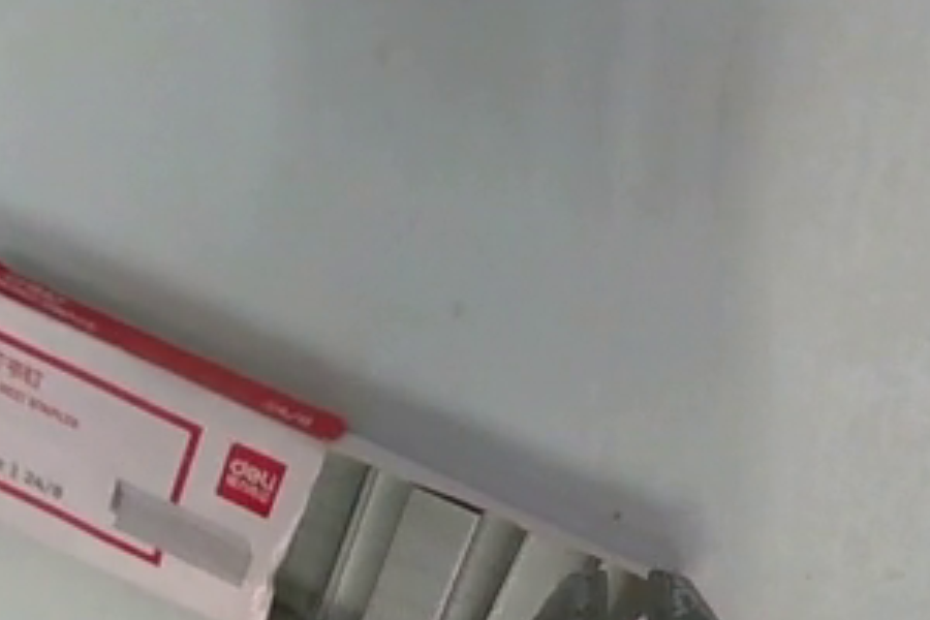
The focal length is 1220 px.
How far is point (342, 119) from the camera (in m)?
0.19
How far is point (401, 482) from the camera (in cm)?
19.3
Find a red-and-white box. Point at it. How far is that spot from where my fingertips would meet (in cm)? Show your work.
Where the fingertips would meet: at (624, 602), depth ≈ 14.9 cm
Red-and-white box: at (100, 438), depth ≈ 19.7 cm
Forward = object depth − fingertip depth = 19.7 − 14.9 = 4.8 cm
Right of the fingertips ≈ -8.6 cm
Down from the fingertips ≈ -2.1 cm
Distance = √(forward² + right² + down²) = √(4.8² + (-8.6)² + (-2.1)²) = 10.1 cm
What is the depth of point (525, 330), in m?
0.19
